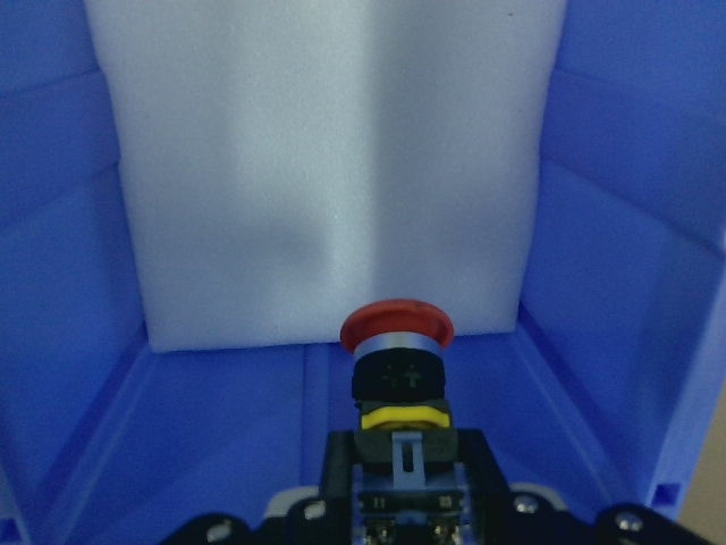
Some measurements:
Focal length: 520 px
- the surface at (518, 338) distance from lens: 26.0cm
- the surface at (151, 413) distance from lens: 22.8cm
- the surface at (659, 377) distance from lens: 16.8cm
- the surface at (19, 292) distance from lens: 16.3cm
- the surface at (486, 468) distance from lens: 13.2cm
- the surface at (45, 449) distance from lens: 17.6cm
